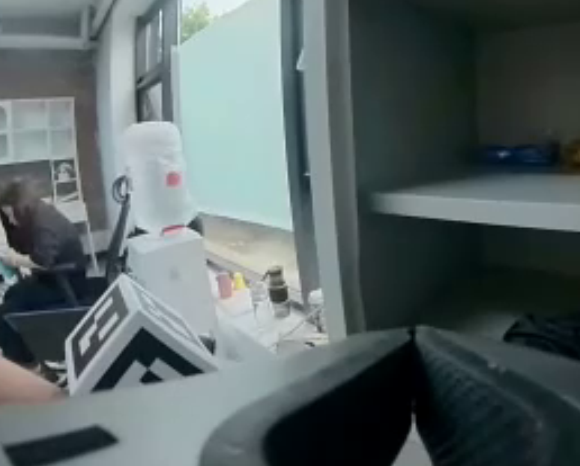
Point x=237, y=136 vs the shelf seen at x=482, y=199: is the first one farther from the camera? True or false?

true

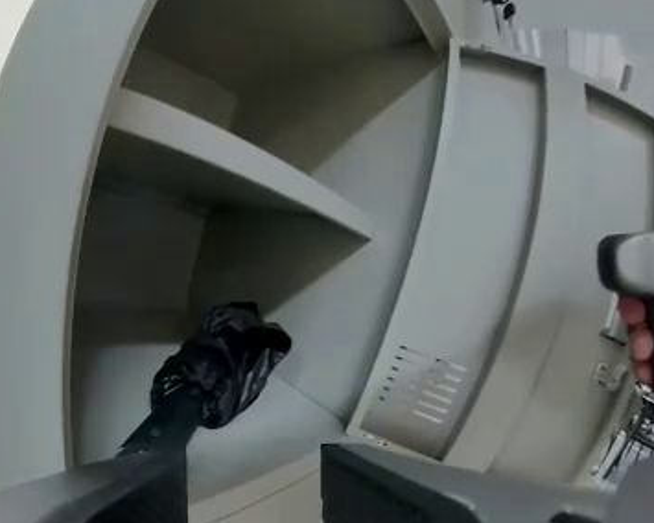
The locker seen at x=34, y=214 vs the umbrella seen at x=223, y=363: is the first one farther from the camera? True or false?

false

